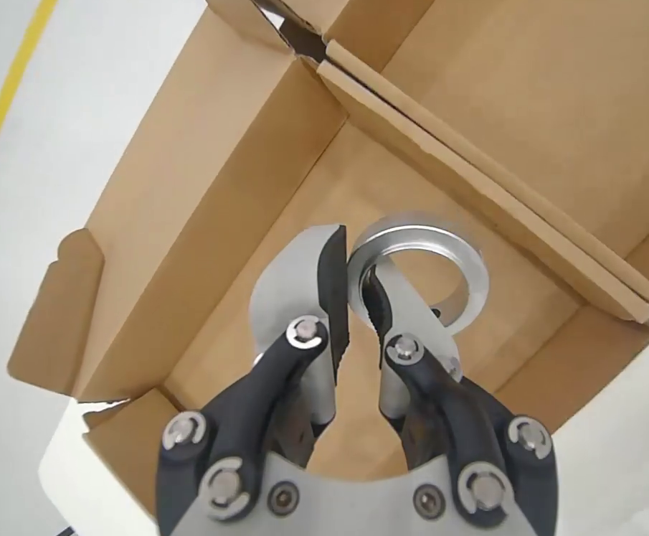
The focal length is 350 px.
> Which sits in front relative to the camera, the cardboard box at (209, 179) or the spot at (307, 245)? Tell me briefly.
The spot at (307, 245), it seems.
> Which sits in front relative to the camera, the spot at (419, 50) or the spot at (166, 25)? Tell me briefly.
The spot at (419, 50), it seems.
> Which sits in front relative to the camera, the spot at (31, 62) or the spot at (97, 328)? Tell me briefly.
The spot at (97, 328), it seems.
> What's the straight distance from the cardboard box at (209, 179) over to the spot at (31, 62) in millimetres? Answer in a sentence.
It comes to 1731 millimeters.
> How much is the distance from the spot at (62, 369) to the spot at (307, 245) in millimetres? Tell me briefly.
Just about 293 millimeters.
